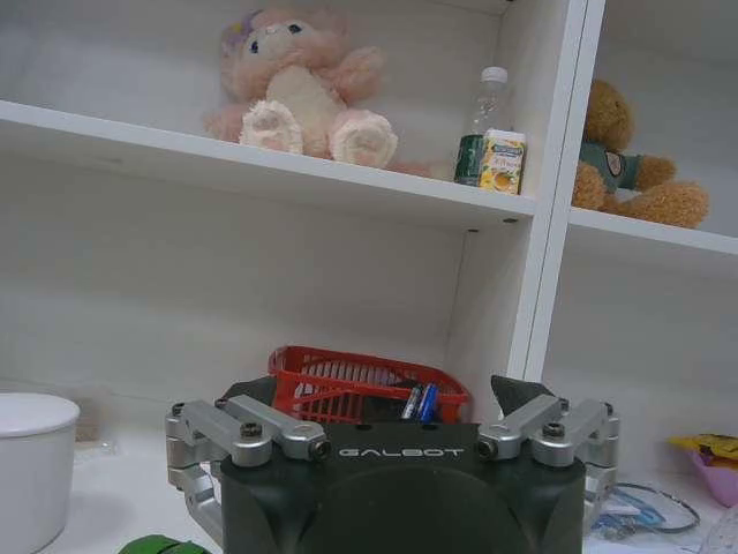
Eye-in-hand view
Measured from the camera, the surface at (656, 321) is 73.5 centimetres away.
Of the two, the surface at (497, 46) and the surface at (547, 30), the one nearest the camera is the surface at (547, 30).
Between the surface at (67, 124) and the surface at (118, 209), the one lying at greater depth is the surface at (118, 209).
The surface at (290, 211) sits 68.4 centimetres from the camera.
